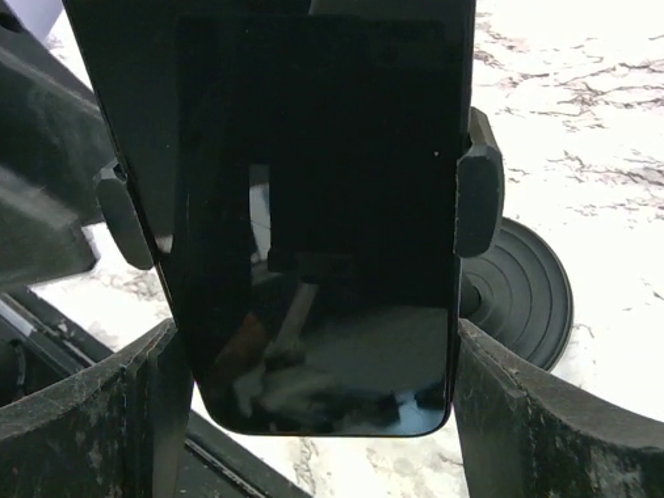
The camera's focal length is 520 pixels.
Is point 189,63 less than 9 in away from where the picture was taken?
Yes

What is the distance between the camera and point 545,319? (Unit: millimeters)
268 mm or so.

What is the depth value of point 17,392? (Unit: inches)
About 16.4 in from the camera.

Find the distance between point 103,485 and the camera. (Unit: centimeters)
Point 103,485 sits about 8.7 cm away.

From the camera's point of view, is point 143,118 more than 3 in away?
Yes

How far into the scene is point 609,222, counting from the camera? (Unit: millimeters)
About 285 mm.

